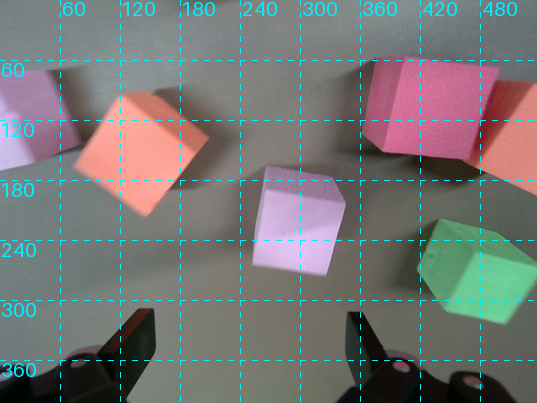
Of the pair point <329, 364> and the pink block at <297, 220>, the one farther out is point <329, 364>.
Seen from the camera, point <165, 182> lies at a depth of 22.5 cm.
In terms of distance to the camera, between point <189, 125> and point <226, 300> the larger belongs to point <226, 300>.
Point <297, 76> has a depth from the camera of 25.5 cm.
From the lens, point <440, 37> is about 24.5 cm away.
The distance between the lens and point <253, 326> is 35.4 cm.
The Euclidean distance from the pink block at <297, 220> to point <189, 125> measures 11.4 cm.
